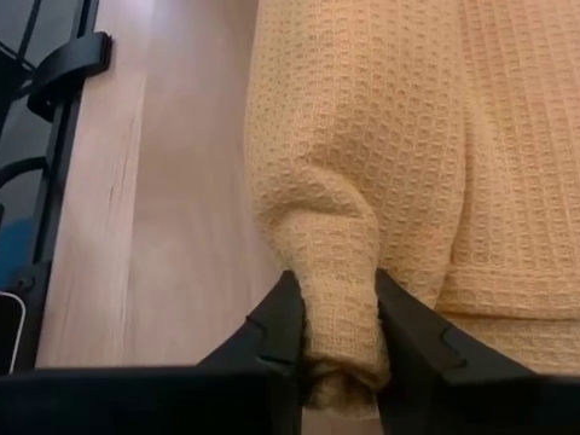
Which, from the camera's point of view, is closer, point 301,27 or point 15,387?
point 15,387

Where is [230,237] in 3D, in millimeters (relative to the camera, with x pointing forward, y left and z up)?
(126, 19, -6)

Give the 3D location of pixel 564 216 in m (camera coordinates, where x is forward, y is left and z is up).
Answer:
(0.115, -0.083, 0.000)

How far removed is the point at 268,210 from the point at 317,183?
1.6cm

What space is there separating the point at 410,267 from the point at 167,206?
0.279 ft

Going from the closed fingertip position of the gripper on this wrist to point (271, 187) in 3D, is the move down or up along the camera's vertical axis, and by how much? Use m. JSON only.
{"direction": "up", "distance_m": 0.027}

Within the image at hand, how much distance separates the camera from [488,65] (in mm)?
143

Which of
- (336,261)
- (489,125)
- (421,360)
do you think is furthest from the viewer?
(489,125)

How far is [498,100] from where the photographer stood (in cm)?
13.6

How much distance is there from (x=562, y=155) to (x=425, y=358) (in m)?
0.100

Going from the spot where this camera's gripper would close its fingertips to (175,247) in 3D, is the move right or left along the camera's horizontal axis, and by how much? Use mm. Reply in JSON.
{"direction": "left", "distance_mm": 53}

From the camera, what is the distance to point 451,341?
0.066m

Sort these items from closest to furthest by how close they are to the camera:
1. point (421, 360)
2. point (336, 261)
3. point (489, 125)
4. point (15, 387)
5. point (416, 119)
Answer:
point (15, 387) → point (421, 360) → point (336, 261) → point (416, 119) → point (489, 125)

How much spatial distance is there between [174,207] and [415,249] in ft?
0.269

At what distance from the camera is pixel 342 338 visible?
7.6 centimetres

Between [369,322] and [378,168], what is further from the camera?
[378,168]

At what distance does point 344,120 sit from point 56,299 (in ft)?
0.401

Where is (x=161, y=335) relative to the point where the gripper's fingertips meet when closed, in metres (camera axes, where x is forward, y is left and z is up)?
(0.014, 0.054, -0.018)

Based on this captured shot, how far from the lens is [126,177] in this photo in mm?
150

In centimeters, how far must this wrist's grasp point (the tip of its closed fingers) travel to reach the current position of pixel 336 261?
2.3

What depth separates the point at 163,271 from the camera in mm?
131

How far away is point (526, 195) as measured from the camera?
0.119 metres

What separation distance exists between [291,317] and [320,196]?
0.107ft

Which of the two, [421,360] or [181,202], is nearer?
[421,360]

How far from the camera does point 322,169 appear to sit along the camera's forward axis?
0.323 feet

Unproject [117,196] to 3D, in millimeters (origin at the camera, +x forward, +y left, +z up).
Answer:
(149, 65, 8)

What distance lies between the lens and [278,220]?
0.103 m
